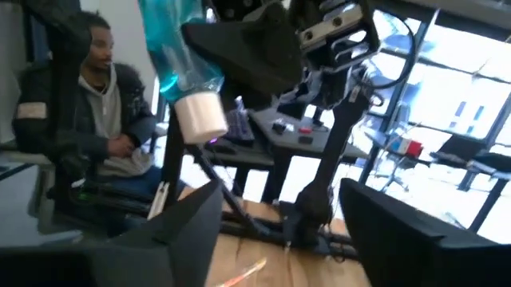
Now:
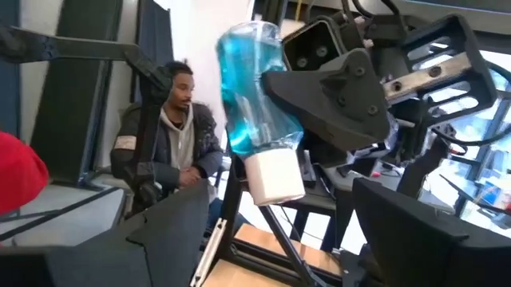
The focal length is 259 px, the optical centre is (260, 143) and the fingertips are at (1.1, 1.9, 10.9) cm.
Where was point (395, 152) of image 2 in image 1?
[321, 96]
